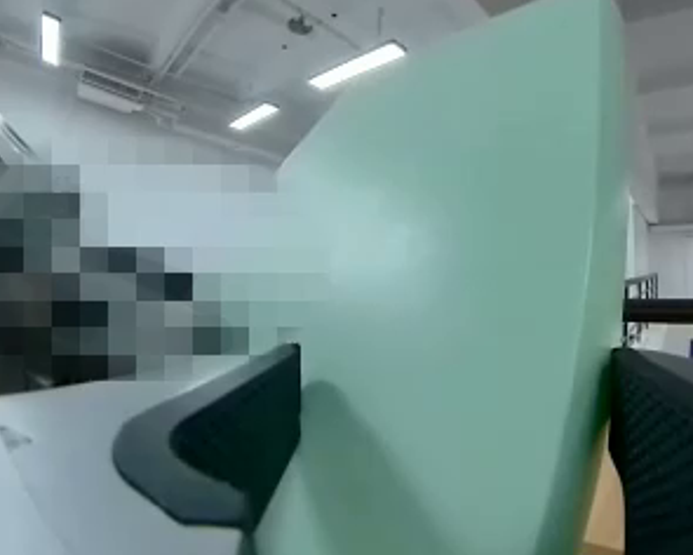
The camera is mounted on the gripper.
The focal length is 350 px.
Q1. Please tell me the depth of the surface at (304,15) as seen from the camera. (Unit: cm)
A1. Roughly 233.5 centimeters.

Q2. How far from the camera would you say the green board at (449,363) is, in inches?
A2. It's 3.1 inches away.

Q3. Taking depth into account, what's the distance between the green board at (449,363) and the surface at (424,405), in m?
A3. It comes to 0.011 meters.

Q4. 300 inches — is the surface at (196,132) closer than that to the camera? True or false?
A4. true

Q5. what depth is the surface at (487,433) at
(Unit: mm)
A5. Close to 67 millimeters.

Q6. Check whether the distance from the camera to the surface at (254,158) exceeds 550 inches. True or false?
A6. false

